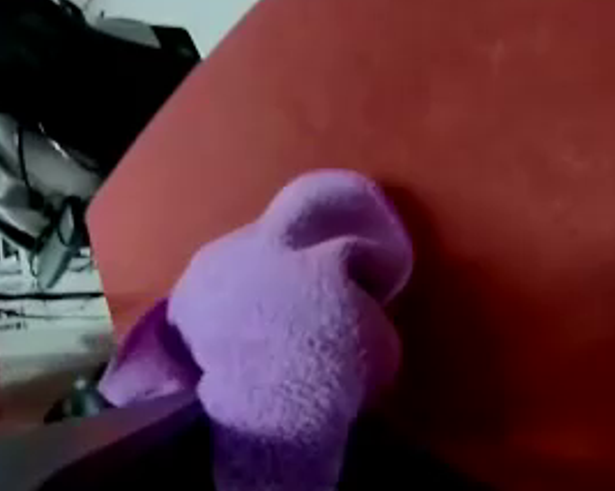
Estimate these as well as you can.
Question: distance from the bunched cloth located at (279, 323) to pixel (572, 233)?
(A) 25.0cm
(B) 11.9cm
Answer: (B) 11.9cm

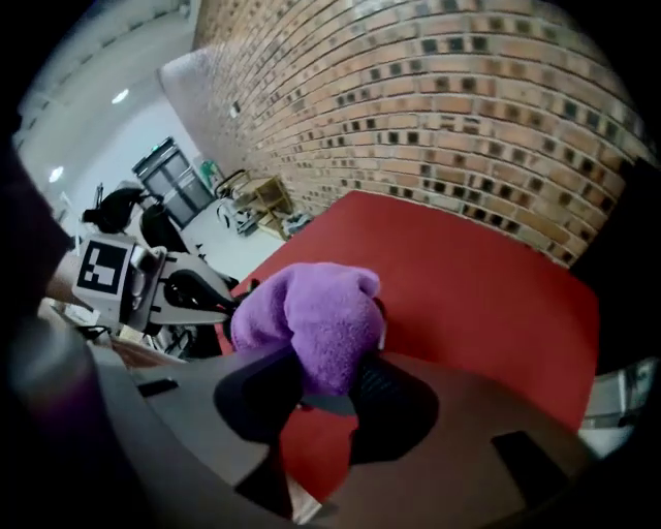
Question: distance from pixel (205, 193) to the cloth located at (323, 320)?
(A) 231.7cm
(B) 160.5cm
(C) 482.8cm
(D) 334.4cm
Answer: (C) 482.8cm

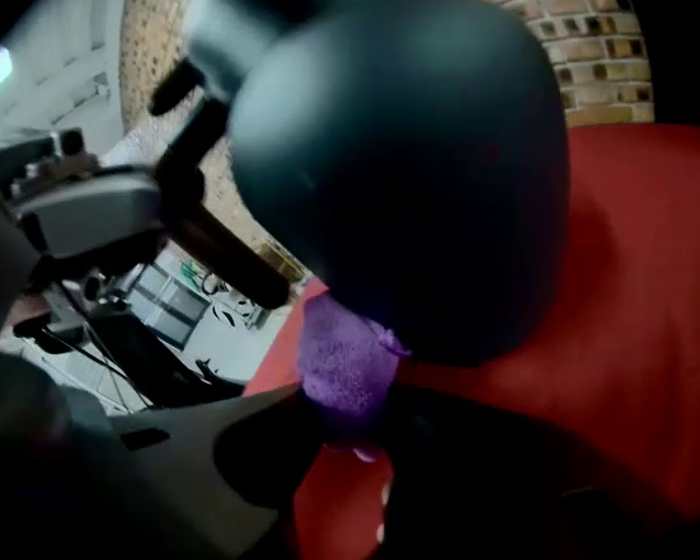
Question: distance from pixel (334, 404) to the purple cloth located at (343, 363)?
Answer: 1.9cm

